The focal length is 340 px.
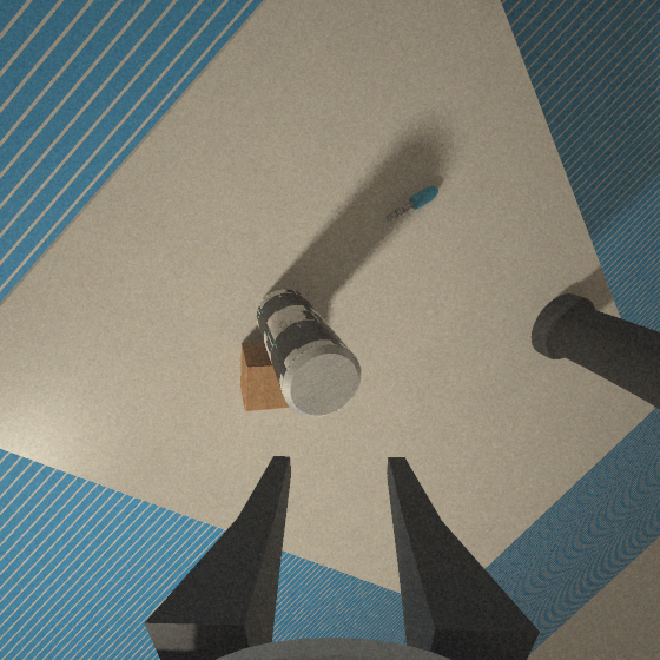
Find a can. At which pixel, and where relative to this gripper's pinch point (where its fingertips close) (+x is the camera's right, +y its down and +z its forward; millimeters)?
(307, 355), offset (-17, -33, 81)

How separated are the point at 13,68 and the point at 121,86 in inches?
7.72

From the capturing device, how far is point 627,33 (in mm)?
1103

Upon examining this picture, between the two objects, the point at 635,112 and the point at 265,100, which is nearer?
the point at 265,100

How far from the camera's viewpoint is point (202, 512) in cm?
39.0

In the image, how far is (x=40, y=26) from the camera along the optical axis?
68.6 centimetres

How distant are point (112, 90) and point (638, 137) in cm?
175.3

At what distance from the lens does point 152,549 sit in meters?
1.287

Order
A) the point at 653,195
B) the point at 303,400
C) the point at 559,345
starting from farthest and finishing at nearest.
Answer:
the point at 653,195 > the point at 559,345 > the point at 303,400

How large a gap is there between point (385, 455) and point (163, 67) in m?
0.950

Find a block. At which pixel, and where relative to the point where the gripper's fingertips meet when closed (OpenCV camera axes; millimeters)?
(259, 380), offset (-65, -5, 173)

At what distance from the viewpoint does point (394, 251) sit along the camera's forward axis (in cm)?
34.1

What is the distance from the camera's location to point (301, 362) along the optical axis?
0.662 ft

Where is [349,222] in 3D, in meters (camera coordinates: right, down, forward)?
(0.018, -0.101, 0.315)

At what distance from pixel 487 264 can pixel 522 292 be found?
7.5 centimetres

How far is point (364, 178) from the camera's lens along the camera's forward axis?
11.98 inches

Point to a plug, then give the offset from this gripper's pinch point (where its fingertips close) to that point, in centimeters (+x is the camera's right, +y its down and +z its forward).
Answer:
(415,202), offset (7.7, -16.9, 19.6)

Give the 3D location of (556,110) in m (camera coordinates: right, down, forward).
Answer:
(0.761, -0.737, 1.127)

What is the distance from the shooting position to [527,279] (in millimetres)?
414
